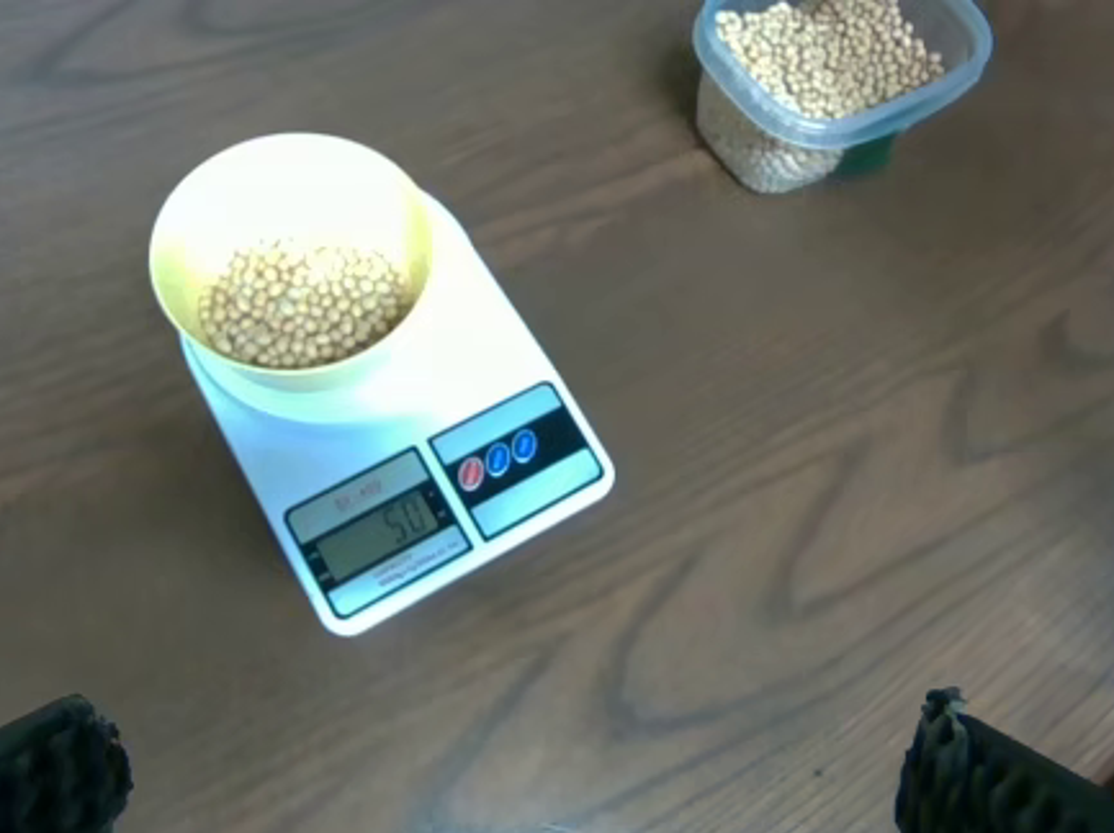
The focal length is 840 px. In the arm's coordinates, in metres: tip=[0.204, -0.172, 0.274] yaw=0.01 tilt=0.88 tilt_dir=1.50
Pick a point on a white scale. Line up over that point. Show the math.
White scale: pixel (415, 466)
Spot straight below the gripper: (452, 813)
Gap right in the picture ~ -0.023 m
Gap up in the picture ~ 0.145 m
Picture right, in the arm's axes = (cos(yaw), sin(yaw)) = (cos(0.01), sin(0.01)) = (1.000, 0.010)
Picture up, in the arm's axes = (-sin(yaw), cos(yaw)) = (-0.010, 1.000)
Move = gap right * picture right + gap up * picture up = -0.023 * (1.000, 0.010) + 0.145 * (-0.010, 1.000) = (-0.024, 0.145) m
New position = tip + move = (0.204, -0.172) + (-0.024, 0.145) = (0.180, -0.027) m
Distance to move = sqrt((-0.024)**2 + 0.145**2) = 0.147 m
Already lined up (within 0.02 m)? 0.147 >= 0.02, so no
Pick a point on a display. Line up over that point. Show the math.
Display: pixel (397, 523)
Spot straight below the gripper: (452, 813)
Gap right in the picture ~ -0.029 m
Gap up in the picture ~ 0.119 m
Picture right, in the arm's axes = (cos(yaw), sin(yaw)) = (cos(0.01), sin(0.01)) = (1.000, 0.010)
Picture up, in the arm's axes = (-sin(yaw), cos(yaw)) = (-0.010, 1.000)
Move = gap right * picture right + gap up * picture up = -0.029 * (1.000, 0.010) + 0.119 * (-0.010, 1.000) = (-0.030, 0.119) m
New position = tip + move = (0.204, -0.172) + (-0.030, 0.119) = (0.174, -0.053) m
Distance to move = sqrt((-0.030)**2 + 0.119**2) = 0.123 m
Already lined up (within 0.02 m)? 0.123 >= 0.02, so no
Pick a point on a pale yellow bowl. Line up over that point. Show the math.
Pale yellow bowl: pixel (312, 191)
Spot straight below the gripper: (452, 813)
Gap right in the picture ~ -0.075 m
Gap up in the picture ~ 0.262 m
Picture right, in the arm's axes = (cos(yaw), sin(yaw)) = (cos(0.01), sin(0.01)) = (1.000, 0.010)
Picture up, in the arm's axes = (-sin(yaw), cos(yaw)) = (-0.010, 1.000)
Move = gap right * picture right + gap up * picture up = -0.075 * (1.000, 0.010) + 0.262 * (-0.010, 1.000) = (-0.078, 0.261) m
New position = tip + move = (0.204, -0.172) + (-0.078, 0.261) = (0.126, 0.089) m
Distance to move = sqrt((-0.078)**2 + 0.261**2) = 0.272 m
Already lined up (within 0.02 m)? 0.272 >= 0.02, so no
